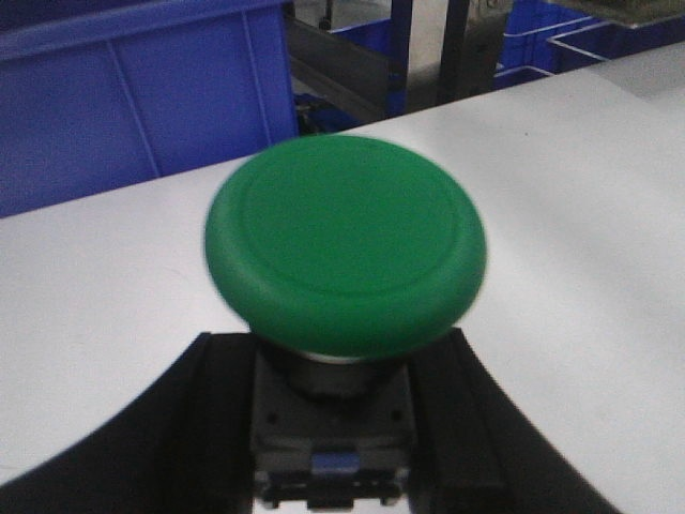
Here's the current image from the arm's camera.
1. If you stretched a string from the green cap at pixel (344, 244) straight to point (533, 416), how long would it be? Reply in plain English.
The segment joining the green cap at pixel (344, 244) and point (533, 416) has a length of 25.2cm.
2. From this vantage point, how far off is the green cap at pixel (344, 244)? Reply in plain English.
From where the picture was taken, the green cap at pixel (344, 244) is about 7.5cm away.
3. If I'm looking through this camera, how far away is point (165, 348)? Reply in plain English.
Looking through the camera, point (165, 348) is about 32.1cm away.
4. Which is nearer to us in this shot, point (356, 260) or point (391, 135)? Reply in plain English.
Looking at point (356, 260) and point (391, 135), what sits nearer the lens is point (356, 260).
